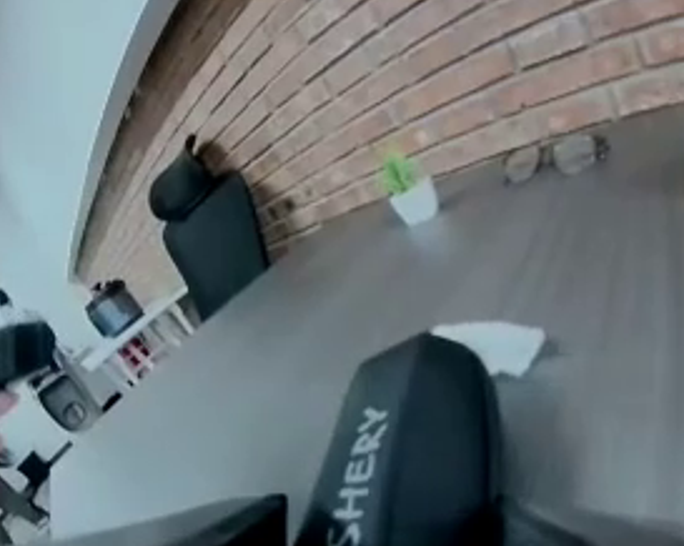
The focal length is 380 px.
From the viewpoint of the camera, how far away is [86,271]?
330.7 centimetres

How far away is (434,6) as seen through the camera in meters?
0.55

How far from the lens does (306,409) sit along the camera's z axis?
0.26m

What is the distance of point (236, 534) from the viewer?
0.233 ft

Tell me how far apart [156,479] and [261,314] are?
0.28 meters

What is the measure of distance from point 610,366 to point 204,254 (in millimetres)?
1149

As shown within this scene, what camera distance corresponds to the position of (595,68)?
1.475 feet

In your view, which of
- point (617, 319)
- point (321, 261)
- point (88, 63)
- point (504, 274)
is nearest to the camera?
point (617, 319)

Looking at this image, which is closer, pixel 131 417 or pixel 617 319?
pixel 617 319

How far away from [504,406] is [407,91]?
644 millimetres

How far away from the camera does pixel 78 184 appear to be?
5.426 ft

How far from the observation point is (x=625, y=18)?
388 millimetres

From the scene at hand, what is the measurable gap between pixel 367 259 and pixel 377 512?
418mm

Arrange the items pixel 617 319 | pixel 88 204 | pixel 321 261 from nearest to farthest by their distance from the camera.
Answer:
pixel 617 319, pixel 321 261, pixel 88 204

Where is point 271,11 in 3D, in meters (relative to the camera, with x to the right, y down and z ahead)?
(-0.159, -0.556, 0.734)

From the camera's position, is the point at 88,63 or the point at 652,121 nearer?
the point at 652,121

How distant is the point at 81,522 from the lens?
0.30 metres

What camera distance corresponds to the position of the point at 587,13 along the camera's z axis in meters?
0.42

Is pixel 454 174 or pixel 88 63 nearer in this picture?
pixel 454 174

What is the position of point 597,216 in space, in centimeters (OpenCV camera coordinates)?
(20.5, -5.1, 26.4)

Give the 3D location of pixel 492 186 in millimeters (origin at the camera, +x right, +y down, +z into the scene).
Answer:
(199, -120, 479)

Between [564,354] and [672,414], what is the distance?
0.212ft

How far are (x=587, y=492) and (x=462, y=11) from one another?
661 millimetres
